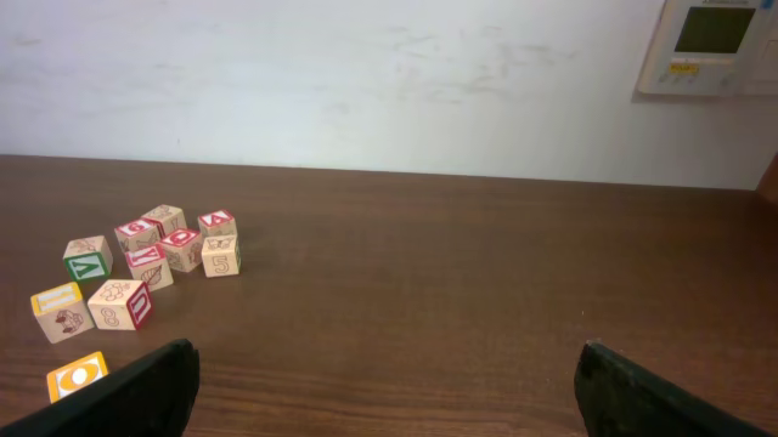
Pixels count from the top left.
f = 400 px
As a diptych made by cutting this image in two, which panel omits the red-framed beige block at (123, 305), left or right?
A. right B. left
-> A
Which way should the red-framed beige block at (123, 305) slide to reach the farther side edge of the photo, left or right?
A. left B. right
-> B
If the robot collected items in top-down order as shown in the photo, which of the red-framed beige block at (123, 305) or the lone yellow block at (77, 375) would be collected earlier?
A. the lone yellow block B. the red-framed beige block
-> B
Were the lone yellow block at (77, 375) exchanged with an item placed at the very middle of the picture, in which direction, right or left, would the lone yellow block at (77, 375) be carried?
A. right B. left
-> A
